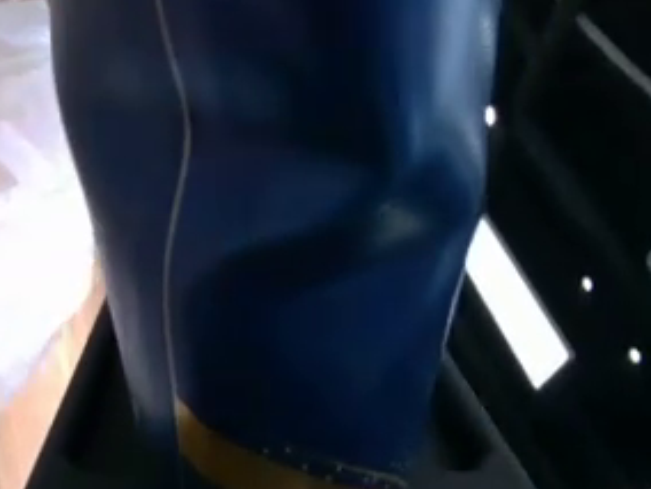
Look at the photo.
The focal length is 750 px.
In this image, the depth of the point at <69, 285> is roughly 35 cm.
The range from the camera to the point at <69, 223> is 38 cm.
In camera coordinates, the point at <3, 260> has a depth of 35 cm.
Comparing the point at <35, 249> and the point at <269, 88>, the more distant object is the point at <35, 249>.
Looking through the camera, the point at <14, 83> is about 40 cm away.
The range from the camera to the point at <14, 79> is 40 cm.
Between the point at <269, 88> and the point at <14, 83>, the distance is 40 cm.
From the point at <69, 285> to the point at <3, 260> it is 3 cm.
